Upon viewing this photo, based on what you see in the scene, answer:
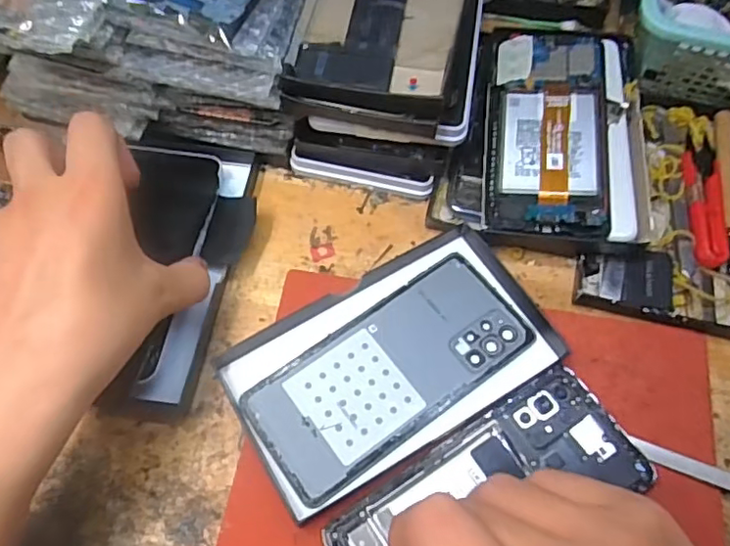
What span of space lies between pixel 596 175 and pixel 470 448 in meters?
0.182

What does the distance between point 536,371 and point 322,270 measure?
144 millimetres

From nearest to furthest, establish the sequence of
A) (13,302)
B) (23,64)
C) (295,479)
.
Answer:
1. (13,302)
2. (295,479)
3. (23,64)

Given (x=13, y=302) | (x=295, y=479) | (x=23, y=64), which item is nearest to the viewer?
(x=13, y=302)

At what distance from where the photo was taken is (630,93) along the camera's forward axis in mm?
398

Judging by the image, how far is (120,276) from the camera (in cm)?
26.7

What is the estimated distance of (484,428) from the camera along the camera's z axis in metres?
0.319

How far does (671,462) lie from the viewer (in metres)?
0.313

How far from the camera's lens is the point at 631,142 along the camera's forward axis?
15.03 inches

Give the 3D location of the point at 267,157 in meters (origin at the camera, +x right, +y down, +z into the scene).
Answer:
(-0.068, -0.080, 0.412)

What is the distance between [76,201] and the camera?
26.9 centimetres

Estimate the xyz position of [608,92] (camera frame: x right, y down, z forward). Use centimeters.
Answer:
(16.1, -12.0, 39.5)

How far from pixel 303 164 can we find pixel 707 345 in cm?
27.9

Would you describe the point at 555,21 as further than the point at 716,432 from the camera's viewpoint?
Yes

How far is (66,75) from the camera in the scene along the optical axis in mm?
372

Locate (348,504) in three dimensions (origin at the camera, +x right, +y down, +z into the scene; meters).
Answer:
(-0.009, 0.119, 0.301)

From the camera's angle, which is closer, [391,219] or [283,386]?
[283,386]

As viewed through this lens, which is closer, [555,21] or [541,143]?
[541,143]

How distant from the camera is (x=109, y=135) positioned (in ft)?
0.953

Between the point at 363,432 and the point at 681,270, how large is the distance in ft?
0.709

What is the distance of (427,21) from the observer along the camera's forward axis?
0.370 metres

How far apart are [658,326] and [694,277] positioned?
1.80 inches

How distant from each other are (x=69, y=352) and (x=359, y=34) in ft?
0.803
